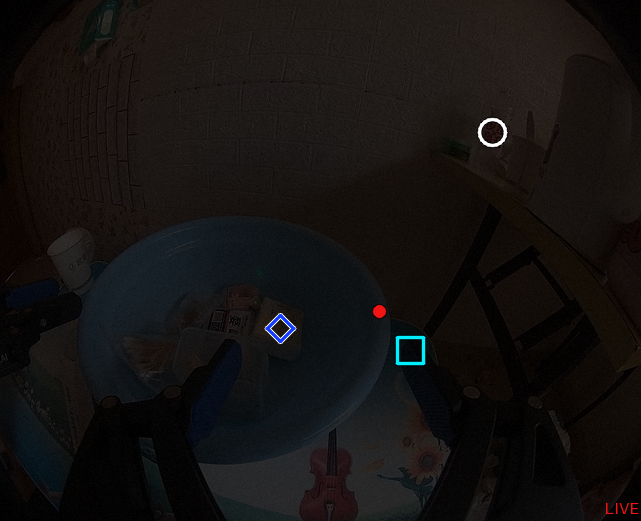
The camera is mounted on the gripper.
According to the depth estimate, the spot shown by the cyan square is 10.3 centimeters from the camera.
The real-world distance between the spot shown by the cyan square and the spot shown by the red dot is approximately 7.5 centimeters.
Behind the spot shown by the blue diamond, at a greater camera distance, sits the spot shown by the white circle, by 12.8 centimeters.
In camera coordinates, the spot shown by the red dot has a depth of 17.8 centimeters.
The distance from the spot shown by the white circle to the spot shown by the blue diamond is 55.7 centimeters.
